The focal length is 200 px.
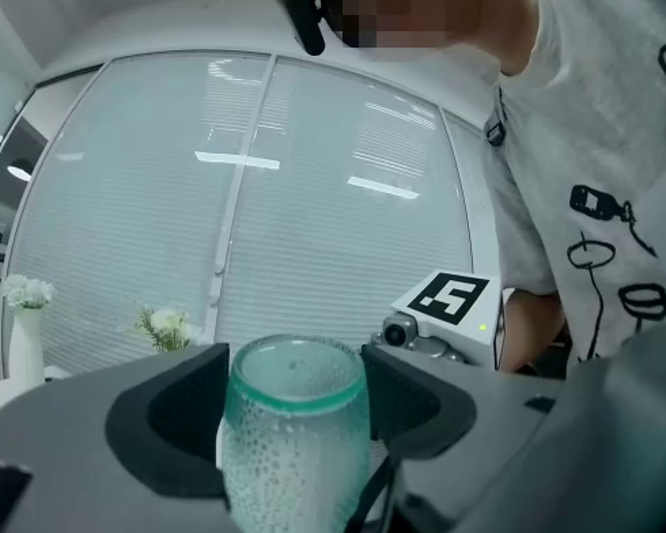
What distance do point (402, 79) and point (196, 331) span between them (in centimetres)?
168.9

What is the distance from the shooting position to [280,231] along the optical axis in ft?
2.10

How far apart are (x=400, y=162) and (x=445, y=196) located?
27.7 centimetres

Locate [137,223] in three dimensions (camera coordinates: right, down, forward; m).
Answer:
(-0.636, -0.135, 0.479)

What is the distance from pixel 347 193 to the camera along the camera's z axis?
2.434 ft

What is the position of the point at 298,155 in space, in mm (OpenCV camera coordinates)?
(-121, -420, 700)

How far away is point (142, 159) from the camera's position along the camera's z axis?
495 millimetres

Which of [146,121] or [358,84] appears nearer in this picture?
[146,121]

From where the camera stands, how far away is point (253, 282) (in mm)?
593

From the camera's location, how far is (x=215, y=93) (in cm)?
61.9

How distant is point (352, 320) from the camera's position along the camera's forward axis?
0.68m

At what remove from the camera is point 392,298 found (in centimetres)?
74.3

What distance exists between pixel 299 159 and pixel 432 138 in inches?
31.41

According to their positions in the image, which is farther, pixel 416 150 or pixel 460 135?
pixel 460 135

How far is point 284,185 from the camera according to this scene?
667 millimetres

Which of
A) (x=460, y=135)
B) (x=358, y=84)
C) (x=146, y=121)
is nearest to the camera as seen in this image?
(x=146, y=121)

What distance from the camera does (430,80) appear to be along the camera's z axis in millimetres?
1137

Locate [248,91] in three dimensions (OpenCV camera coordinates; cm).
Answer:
(-34.9, -77.9, 67.0)

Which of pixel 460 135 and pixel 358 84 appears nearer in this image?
pixel 358 84

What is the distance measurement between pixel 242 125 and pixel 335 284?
70.8 centimetres

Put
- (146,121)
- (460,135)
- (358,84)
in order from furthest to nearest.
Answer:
1. (460,135)
2. (358,84)
3. (146,121)

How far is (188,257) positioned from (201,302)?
148 millimetres

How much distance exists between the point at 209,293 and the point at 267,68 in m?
1.09
